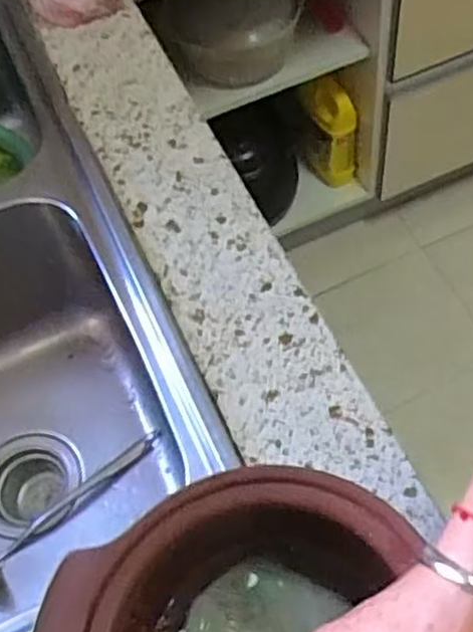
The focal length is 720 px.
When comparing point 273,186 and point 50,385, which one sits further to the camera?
point 273,186

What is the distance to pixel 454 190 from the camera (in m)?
1.533

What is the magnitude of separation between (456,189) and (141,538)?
4.339 ft

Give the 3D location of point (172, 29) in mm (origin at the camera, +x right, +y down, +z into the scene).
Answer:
(-87, -395, 1025)

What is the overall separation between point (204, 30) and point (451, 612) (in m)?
0.924

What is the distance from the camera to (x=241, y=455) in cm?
53.5

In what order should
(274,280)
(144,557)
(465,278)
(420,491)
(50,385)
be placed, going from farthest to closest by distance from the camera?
(465,278)
(50,385)
(274,280)
(420,491)
(144,557)

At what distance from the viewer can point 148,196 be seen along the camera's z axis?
663 millimetres

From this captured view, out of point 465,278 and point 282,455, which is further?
point 465,278

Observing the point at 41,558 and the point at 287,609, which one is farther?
the point at 41,558

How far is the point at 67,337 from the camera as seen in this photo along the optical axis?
82.8cm

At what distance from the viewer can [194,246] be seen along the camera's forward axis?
629 mm

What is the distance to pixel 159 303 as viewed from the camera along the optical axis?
0.599m

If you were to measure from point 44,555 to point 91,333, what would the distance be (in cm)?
24.2

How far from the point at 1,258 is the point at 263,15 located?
1.698 feet

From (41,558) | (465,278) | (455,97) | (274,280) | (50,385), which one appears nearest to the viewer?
(274,280)

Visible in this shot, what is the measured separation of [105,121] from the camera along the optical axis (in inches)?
27.91

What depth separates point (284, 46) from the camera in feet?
3.591

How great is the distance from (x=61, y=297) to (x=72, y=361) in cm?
7.2

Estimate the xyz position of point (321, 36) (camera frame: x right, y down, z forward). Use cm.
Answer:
(13.4, -43.5, 113.8)

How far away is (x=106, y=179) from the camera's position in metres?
0.677

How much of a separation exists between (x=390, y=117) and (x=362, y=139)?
0.067 meters

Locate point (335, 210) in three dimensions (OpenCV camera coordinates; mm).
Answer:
(209, -221, 1512)
